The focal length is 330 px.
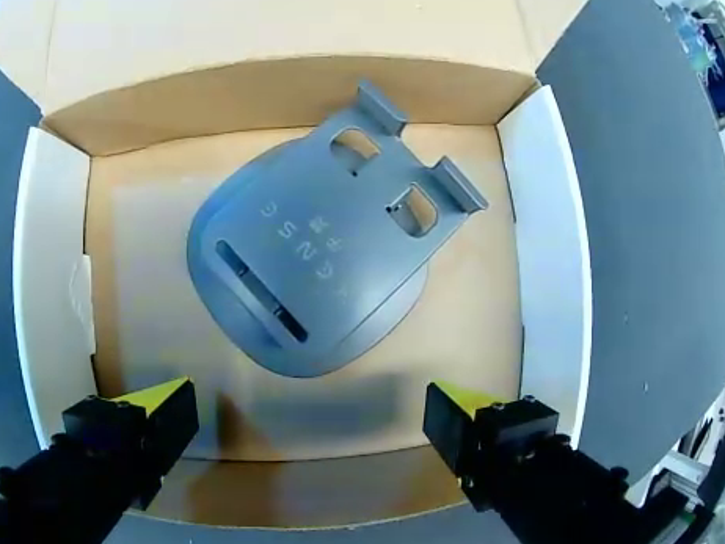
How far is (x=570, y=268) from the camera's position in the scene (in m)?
0.098

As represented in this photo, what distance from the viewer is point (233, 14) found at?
0.071m

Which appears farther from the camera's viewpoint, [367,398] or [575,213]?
[367,398]

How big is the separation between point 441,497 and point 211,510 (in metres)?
0.079

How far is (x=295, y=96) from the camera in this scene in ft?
0.330

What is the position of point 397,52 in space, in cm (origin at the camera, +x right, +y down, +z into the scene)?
(1.3, -6.6, 8.5)

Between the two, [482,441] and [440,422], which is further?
[440,422]

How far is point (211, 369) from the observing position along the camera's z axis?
111 millimetres

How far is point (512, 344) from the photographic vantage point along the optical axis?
12.8cm

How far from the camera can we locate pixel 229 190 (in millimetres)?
110

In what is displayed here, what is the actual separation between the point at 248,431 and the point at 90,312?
3.28 inches

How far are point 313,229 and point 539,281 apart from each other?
0.289 ft

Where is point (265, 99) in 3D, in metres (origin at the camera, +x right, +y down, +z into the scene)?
(-0.031, -0.060, 0.099)

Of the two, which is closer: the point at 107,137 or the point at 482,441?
the point at 482,441

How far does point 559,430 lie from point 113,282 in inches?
7.19

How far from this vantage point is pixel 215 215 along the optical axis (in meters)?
0.096

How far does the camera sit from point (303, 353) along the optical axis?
0.319ft
